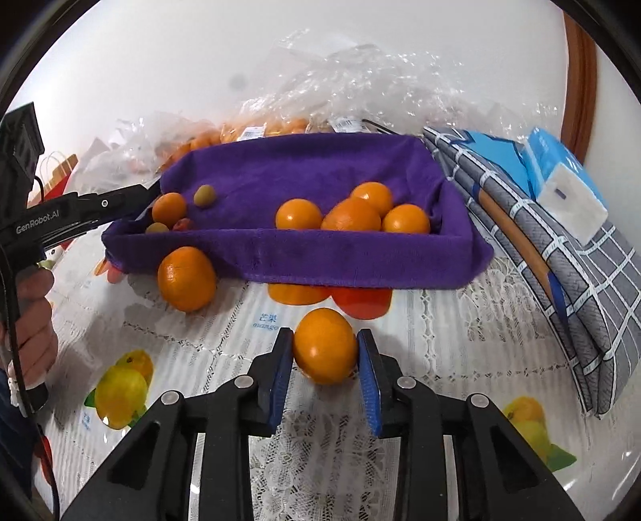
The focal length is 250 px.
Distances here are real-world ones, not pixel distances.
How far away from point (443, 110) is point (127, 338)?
50.3 centimetres

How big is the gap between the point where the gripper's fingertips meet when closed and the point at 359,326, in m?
0.024

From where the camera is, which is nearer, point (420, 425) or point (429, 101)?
point (420, 425)

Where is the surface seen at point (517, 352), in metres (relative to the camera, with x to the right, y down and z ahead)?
(0.121, 0.050, 0.115)

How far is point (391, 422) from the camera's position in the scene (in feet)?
0.212

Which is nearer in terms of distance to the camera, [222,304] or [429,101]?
[222,304]

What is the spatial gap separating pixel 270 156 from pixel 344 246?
228mm

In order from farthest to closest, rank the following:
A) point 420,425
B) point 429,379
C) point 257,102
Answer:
point 257,102 → point 429,379 → point 420,425

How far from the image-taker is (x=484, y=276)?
15.7cm

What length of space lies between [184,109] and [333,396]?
628 millimetres

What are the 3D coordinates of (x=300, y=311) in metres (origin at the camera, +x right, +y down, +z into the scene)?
(-0.015, 0.024, 0.153)

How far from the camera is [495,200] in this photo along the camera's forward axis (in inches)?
6.43

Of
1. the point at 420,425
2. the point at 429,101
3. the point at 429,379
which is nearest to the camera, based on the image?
the point at 420,425

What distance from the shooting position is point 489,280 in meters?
0.155

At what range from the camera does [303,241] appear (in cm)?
14.4

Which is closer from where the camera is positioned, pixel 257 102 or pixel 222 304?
pixel 222 304

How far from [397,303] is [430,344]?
34 mm

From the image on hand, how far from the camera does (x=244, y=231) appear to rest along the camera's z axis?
5.89 inches

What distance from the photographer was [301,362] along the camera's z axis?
10.7 cm

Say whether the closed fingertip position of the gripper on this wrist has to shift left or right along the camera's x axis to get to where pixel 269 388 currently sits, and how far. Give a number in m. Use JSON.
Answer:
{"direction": "left", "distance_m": 0.020}

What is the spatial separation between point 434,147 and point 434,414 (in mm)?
272

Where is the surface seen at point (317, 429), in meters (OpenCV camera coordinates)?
(-0.004, 0.077, 0.104)

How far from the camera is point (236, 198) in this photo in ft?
0.796

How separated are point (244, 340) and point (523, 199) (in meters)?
0.227

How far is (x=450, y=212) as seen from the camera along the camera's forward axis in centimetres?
16.1

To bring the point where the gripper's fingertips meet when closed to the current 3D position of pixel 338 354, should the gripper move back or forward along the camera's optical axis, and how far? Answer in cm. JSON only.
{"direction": "back", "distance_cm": 2.6}

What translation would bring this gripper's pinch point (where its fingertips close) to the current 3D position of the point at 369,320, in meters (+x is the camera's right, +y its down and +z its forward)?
(0.026, -0.008, 0.016)
